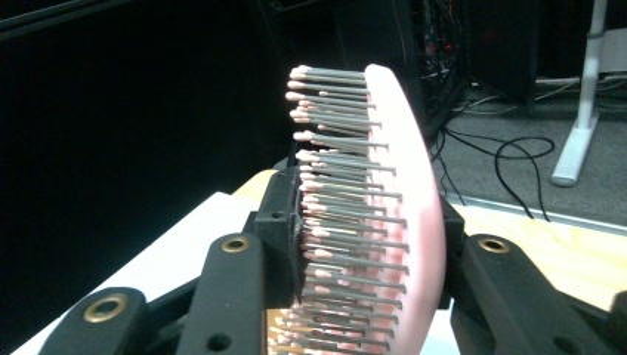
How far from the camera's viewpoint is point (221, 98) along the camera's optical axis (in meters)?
1.226

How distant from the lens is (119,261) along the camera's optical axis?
110.6cm

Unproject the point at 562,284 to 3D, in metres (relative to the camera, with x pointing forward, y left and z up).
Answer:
(0.250, -0.196, -0.085)

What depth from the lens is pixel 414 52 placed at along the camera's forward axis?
1286 mm

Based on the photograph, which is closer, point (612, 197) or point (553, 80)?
point (612, 197)

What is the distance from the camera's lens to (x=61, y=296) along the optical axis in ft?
3.295

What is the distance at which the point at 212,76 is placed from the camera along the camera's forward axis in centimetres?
117.8

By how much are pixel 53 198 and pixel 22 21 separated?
468mm

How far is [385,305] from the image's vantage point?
0.077 metres

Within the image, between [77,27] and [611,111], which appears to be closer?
[77,27]

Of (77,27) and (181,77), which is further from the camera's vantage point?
(181,77)

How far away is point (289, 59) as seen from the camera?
1315 millimetres

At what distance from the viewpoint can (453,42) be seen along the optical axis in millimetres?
1610

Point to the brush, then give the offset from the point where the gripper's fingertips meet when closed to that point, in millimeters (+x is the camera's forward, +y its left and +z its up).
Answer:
(402, 215), offset (-39, -12, -2)

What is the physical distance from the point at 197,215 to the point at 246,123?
916mm

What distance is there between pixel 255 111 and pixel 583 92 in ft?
4.147

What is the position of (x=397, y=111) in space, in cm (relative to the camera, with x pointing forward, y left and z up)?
(8.0, -2.1, 1.6)
